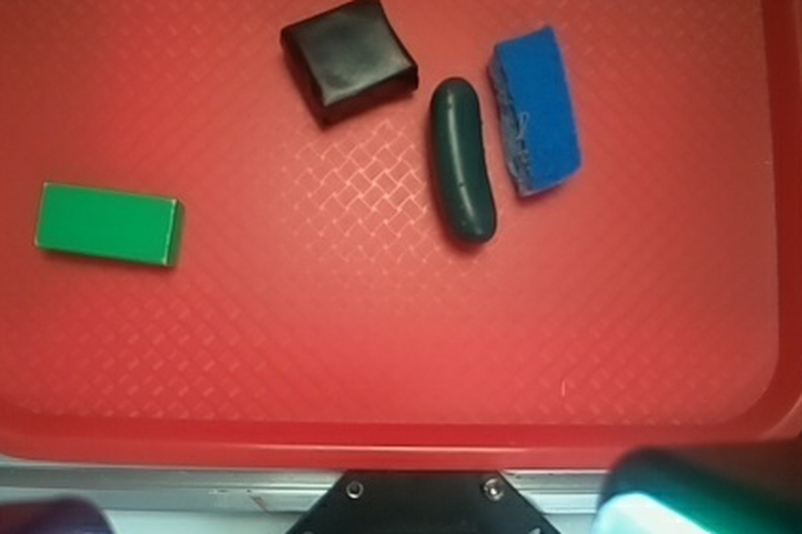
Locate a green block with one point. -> column 113, row 225
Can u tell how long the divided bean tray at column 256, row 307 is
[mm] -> No divided bean tray in view, so I can't say.
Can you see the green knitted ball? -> no
